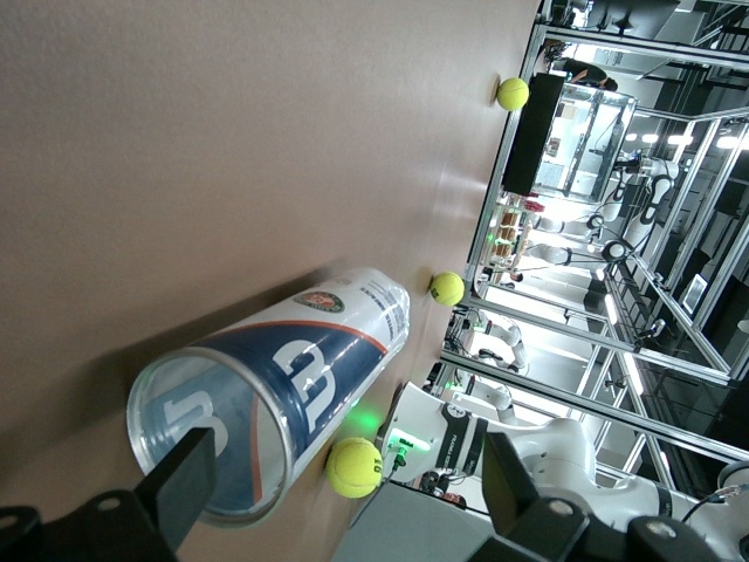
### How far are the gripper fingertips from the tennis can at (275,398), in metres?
0.039

